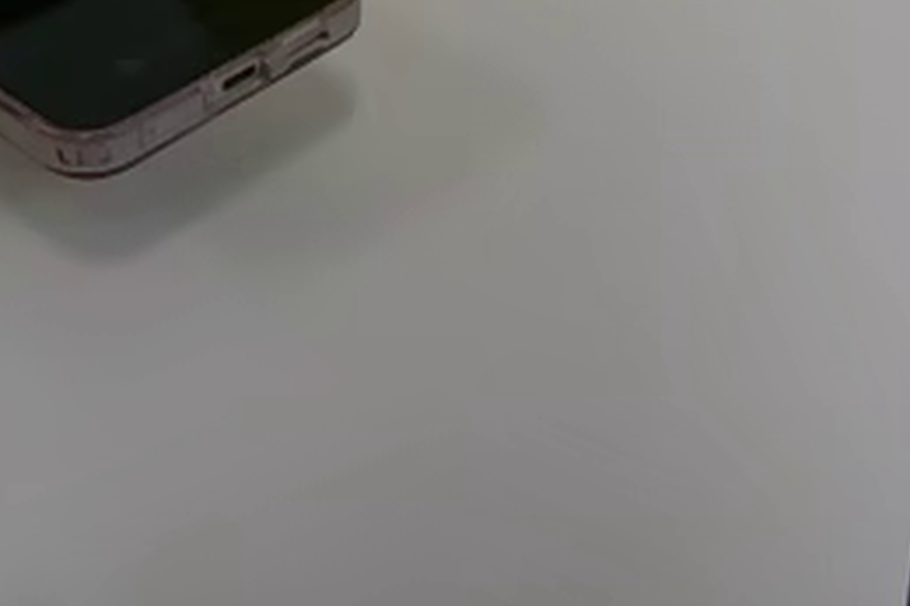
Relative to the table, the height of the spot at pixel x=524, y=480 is 0.0 cm.
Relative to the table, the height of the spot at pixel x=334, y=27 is 3.4 cm.
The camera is 18.8 cm above the table.
